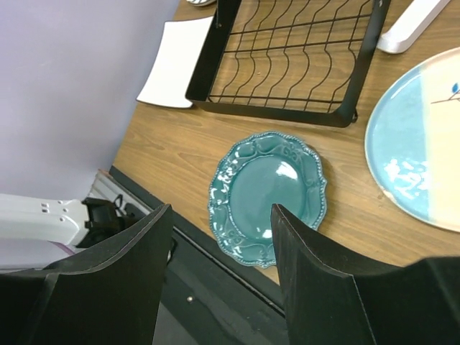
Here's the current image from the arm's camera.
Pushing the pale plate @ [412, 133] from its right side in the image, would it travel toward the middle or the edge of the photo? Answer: The middle.
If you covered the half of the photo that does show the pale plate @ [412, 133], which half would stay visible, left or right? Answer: Left.
